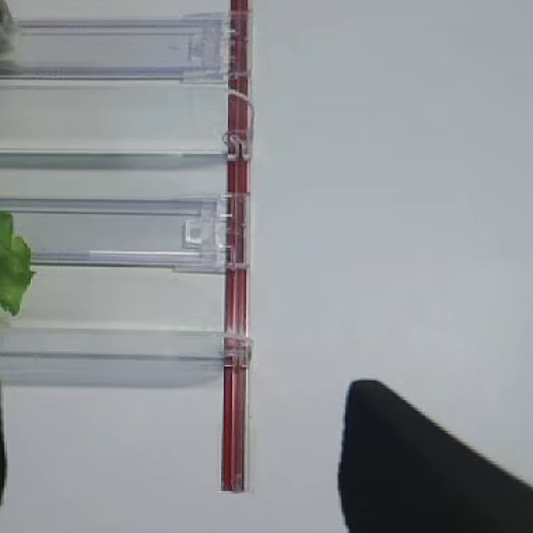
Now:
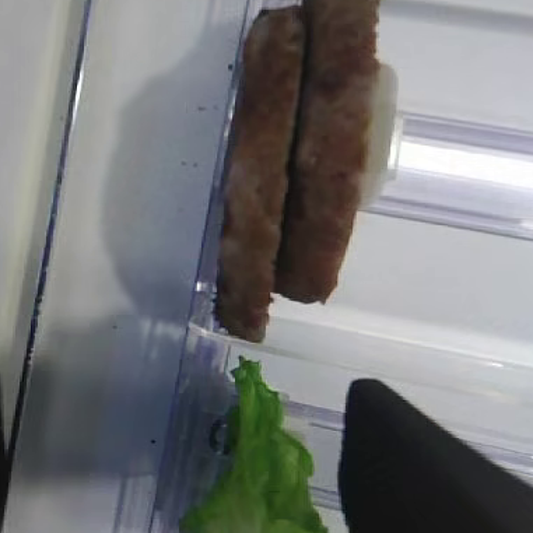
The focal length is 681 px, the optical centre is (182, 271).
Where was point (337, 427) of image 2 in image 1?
[12, 210]
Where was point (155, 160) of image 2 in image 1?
out of view
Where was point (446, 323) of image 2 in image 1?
[76, 135]
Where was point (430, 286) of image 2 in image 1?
[63, 115]
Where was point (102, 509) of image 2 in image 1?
out of view
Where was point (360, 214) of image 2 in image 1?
[15, 82]
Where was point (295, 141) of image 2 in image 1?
out of view
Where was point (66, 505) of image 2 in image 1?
out of view
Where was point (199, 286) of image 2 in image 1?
out of view
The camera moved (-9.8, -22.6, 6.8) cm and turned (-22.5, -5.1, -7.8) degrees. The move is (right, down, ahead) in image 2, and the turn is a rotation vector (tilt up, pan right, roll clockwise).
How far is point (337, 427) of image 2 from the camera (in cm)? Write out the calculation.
In image 1: (12, 210)
Lens distortion: small
Without the rotation = (12, 210) rotated by (22.5, 5.1, 7.8) degrees = (89, -103)
Parallax in y = -103 − 427 = -530 px
Pixels from centre = -103 − 271 = -374 px
Depth = (focal length × move down − pixels from centre × move ahead) ÷ parallax = (681 × (-22.6) − (-374) × 6.8) ÷ (-530) = (-15390.6 − (-2543.2)) ÷ (-530) = -12847.4 ÷ (-530) = 24.2 cm
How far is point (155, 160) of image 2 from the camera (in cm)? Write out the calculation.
In image 1: out of view, so can't triangulate
Estimated depth ≈ 24.6 cm
